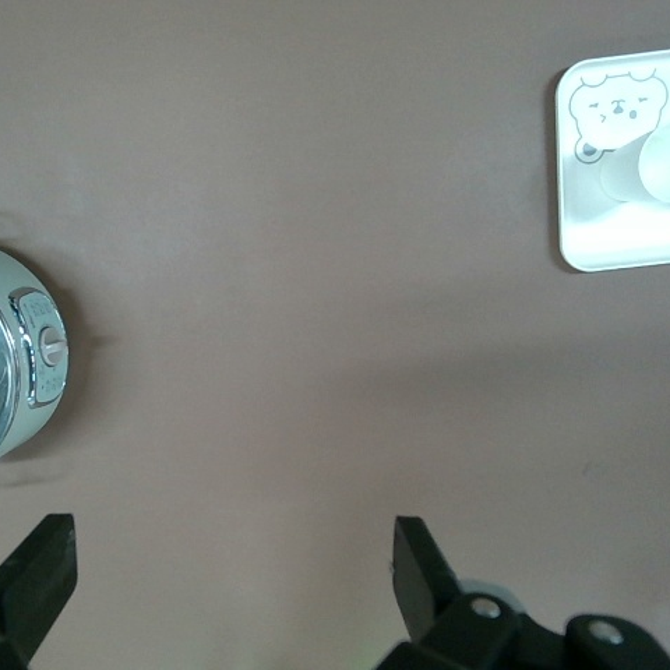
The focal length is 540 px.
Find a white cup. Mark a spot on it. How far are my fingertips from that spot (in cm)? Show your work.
Where the fingertips would meet: pixel (234, 545), depth ≈ 16.4 cm
White cup: pixel (662, 166), depth ≈ 53.0 cm
Forward = object depth − fingertip depth = 53.0 − 16.4 = 36.6 cm
Right of the fingertips ≈ 40.0 cm
Down from the fingertips ≈ -23.5 cm
Total distance = √(forward² + right² + down²) = √(36.6² + 40.0² + (-23.5)²) = 59.1 cm
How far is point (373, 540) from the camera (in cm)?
65.9
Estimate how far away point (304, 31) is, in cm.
57.6
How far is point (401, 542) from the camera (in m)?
0.140
